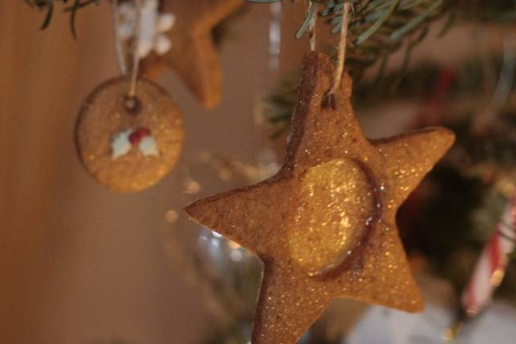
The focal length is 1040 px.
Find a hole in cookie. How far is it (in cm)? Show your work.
Pixel: (330, 215)
Endpoints: (307, 273), (352, 160)
Apparent size = sqrt((352 - 307)**2 + (273 - 160)**2) = 122 px
True size ~ 4.1 cm
Distance = focal length * true size / apparent size = 1040 * 4.1 / 122 = 35.0 cm
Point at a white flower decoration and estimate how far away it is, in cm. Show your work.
Pixel: (147, 26)
Endpoints: (120, 4), (170, 48)
Apparent size = sqrt((170 - 120)**2 + (48 - 4)**2) = 67 px
True size ~ 2.6 cm
Distance = focal length * true size / apparent size = 1040 * 2.6 / 67 = 40.4 cm
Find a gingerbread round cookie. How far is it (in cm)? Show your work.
Pixel: (129, 134)
Endpoints: (125, 192), (129, 78)
Apparent size = sqrt((129 - 125)**2 + (192 - 78)**2) = 114 px
True size ~ 4.2 cm
Distance = focal length * true size / apparent size = 1040 * 4.2 / 114 = 38.3 cm
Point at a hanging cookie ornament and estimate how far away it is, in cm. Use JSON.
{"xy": [326, 209], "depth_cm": 35.0}
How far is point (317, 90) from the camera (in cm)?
33.7
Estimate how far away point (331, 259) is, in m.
0.357
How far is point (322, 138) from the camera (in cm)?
34.2
